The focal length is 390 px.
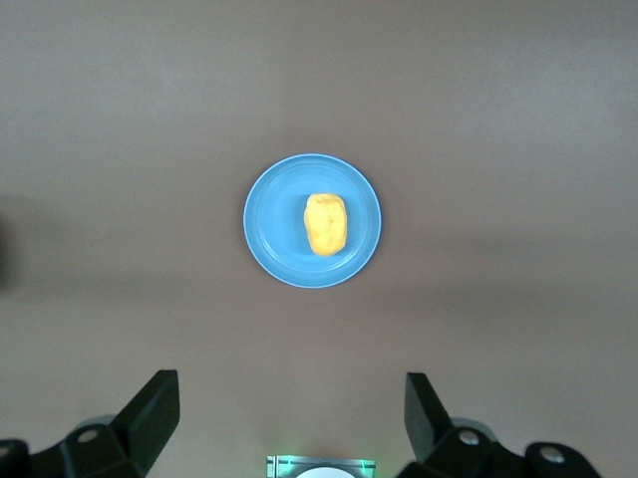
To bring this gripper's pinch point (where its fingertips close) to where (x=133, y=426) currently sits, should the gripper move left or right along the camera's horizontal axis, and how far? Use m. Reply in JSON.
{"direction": "left", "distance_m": 0.045}

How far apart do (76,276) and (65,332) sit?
0.10 meters

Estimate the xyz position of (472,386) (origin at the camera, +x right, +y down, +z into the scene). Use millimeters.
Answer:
(250, 244, 638)

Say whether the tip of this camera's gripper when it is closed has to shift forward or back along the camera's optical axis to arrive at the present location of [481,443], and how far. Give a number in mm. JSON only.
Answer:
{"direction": "back", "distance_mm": 62}

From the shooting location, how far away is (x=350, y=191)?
56.3 centimetres

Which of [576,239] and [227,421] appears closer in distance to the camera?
[576,239]

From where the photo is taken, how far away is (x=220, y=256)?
59.4 cm

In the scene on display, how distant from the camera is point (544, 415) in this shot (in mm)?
648

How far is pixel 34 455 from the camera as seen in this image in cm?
10.6

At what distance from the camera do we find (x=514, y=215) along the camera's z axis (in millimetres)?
570

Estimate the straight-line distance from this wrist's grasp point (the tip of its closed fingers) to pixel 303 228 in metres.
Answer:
0.42

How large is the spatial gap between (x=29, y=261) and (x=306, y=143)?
0.47 metres

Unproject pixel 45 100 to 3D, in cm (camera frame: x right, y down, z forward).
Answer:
(-39.2, -20.0, 54.2)

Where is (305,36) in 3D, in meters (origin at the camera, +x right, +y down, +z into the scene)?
(-0.022, -0.275, 0.516)

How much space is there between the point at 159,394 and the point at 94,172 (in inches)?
21.26

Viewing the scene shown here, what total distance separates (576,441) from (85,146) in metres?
0.93

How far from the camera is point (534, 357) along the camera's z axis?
0.62 metres

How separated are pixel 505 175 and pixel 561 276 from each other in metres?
0.18

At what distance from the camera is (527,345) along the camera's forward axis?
2.027 feet

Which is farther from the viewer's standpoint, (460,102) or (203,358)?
(203,358)

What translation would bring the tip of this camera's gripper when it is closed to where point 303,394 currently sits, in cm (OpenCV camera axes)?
(-1.9, 20.1, 48.5)

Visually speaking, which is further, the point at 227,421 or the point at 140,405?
the point at 227,421

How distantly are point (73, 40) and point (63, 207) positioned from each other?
23.7 centimetres

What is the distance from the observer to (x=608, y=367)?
0.62 m

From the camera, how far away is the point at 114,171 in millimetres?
566

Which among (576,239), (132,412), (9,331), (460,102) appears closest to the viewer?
(132,412)

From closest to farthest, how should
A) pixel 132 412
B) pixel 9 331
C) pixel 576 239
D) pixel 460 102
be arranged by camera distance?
pixel 132 412 < pixel 460 102 < pixel 576 239 < pixel 9 331
